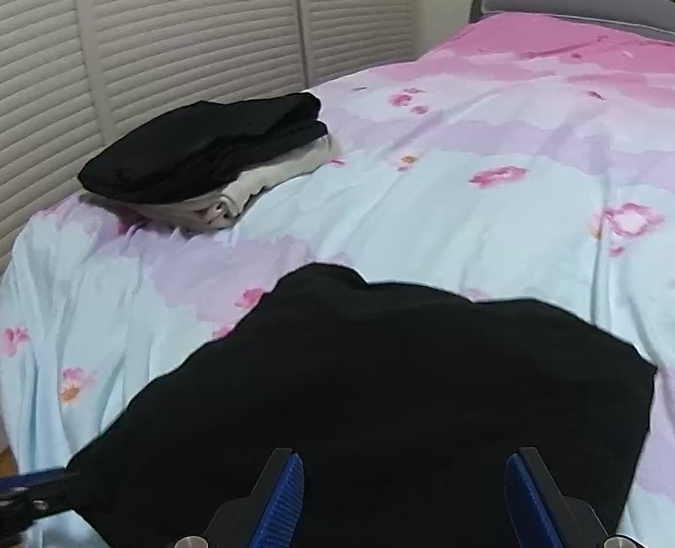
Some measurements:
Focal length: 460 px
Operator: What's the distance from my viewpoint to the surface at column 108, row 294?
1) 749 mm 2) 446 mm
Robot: 2) 446 mm
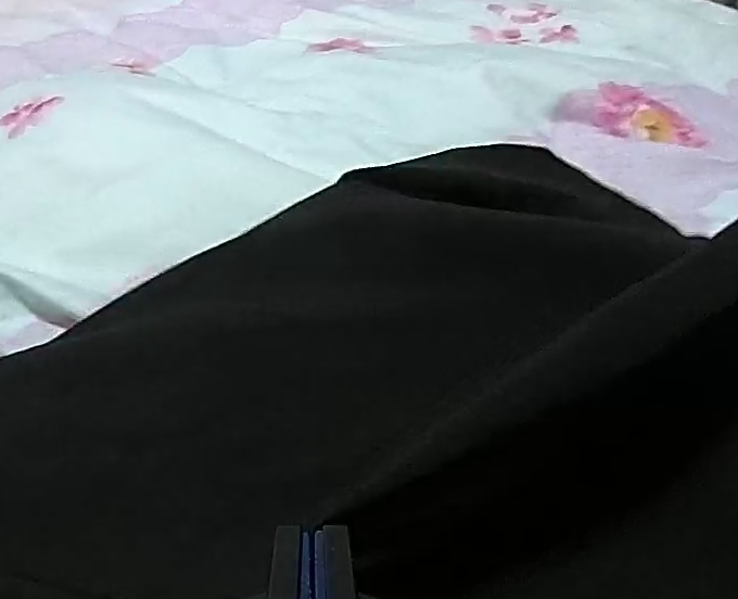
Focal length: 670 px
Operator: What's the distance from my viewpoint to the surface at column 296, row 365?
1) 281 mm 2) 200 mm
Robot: 2) 200 mm
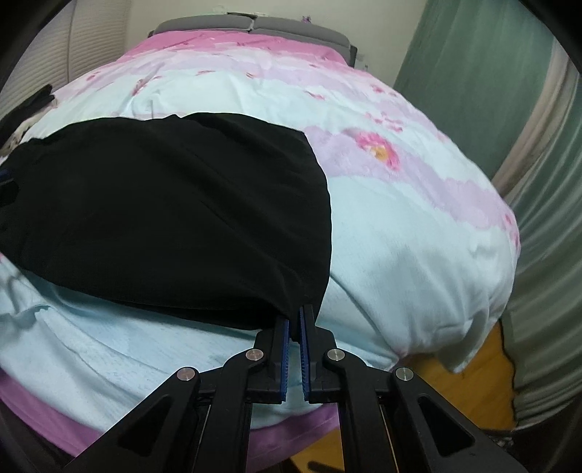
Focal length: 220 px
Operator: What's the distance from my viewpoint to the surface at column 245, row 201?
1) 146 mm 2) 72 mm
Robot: 1) 146 mm
